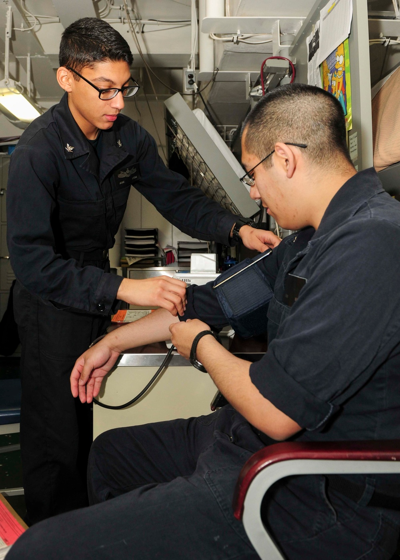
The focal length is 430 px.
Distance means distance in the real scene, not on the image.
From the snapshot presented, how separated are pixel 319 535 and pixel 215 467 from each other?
0.77 ft

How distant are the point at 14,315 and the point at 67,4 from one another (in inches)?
102

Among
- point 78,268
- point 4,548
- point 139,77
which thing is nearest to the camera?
point 4,548

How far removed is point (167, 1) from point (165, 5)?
0.07 meters

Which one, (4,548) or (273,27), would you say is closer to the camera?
(4,548)

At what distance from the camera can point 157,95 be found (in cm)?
505

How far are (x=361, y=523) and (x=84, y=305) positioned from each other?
96 cm

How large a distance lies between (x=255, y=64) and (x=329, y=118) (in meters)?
1.54

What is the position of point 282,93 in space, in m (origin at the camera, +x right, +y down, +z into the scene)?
(0.21, -0.47, 1.07)

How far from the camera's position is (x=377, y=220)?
79 centimetres

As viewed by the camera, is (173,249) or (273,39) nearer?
(273,39)

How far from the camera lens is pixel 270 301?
1209 mm

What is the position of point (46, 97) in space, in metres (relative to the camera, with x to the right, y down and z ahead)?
(-1.88, -2.23, 5.21)

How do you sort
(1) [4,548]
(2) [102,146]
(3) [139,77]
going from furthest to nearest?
(3) [139,77] → (2) [102,146] → (1) [4,548]

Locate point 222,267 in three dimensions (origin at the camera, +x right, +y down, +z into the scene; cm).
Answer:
(15, -8, 283)

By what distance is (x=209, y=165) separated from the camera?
6.07 feet

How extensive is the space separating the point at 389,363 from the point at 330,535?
331 millimetres

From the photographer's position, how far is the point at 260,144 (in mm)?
1083

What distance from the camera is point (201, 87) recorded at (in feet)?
10.4

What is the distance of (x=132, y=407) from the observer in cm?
147

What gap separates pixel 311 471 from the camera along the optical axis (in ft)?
2.32

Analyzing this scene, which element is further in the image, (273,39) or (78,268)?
(273,39)

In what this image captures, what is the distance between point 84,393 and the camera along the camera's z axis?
140cm
